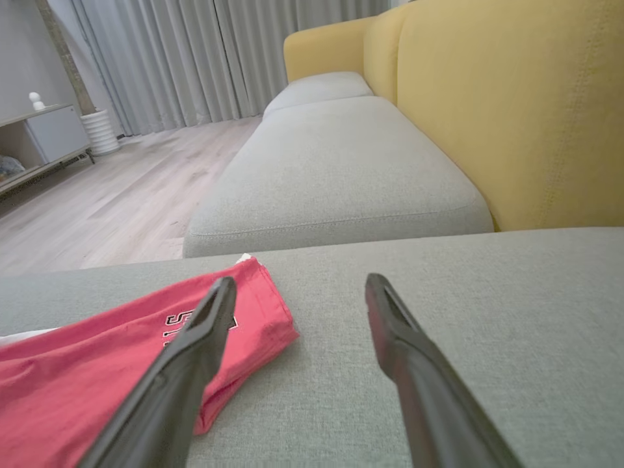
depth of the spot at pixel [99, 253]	128.8cm.
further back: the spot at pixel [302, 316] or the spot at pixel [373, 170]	The spot at pixel [373, 170].
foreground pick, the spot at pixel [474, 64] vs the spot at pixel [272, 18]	The spot at pixel [474, 64].
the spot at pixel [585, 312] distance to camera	25.6cm.
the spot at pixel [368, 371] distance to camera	22.6cm.
